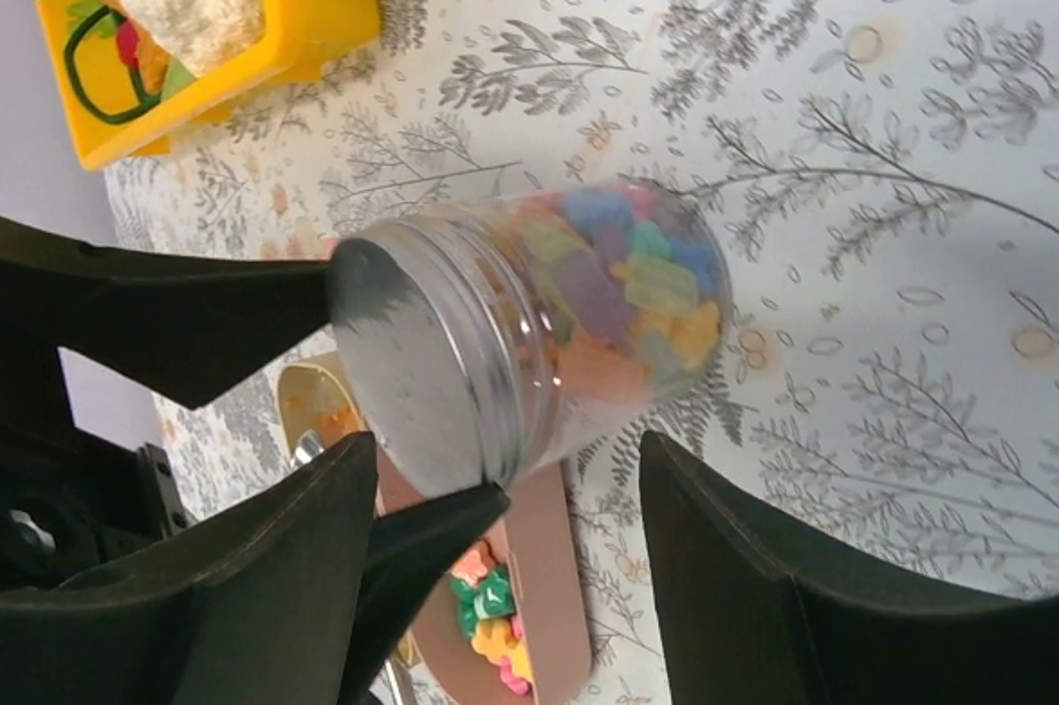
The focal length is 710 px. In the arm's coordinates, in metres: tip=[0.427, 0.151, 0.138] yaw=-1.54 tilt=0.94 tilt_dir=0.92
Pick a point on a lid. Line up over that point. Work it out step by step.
Lid: pixel (414, 330)
Going straight down, the gripper lands at: (785, 332)
Offset right in the picture ~ -0.045 m
Offset up in the picture ~ 0.013 m
Picture right, in the arm's axes = (cos(yaw), sin(yaw)) = (cos(-1.54), sin(-1.54)) = (0.031, -1.000)
Picture up, in the arm's axes = (-sin(yaw), cos(yaw)) = (1.000, 0.031)
Move = offset right * picture right + offset up * picture up = -0.045 * (0.031, -1.000) + 0.013 * (1.000, 0.031) = (0.012, 0.045) m
New position = tip + move = (0.427, 0.151) + (0.012, 0.045) = (0.439, 0.196) m
Length of the move = sqrt(0.012**2 + 0.045**2) = 0.047 m
Lined up to begin with (within 0.02 m)? 0.047 >= 0.02, so no
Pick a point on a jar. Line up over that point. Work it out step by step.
Jar: pixel (509, 329)
Going straight down, the gripper lands at: (785, 332)
Offset right in the picture ~ -0.024 m
Offset up in the picture ~ 0.016 m
Picture right, in the arm's axes = (cos(yaw), sin(yaw)) = (cos(-1.54), sin(-1.54)) = (0.031, -1.000)
Picture up, in the arm's axes = (-sin(yaw), cos(yaw)) = (1.000, 0.031)
Move = offset right * picture right + offset up * picture up = -0.024 * (0.031, -1.000) + 0.016 * (1.000, 0.031) = (0.015, 0.024) m
New position = tip + move = (0.427, 0.151) + (0.015, 0.024) = (0.442, 0.175) m
Length of the move = sqrt(0.015**2 + 0.024**2) = 0.028 m
Lined up to begin with (within 0.02 m)? 0.028 >= 0.02, so no
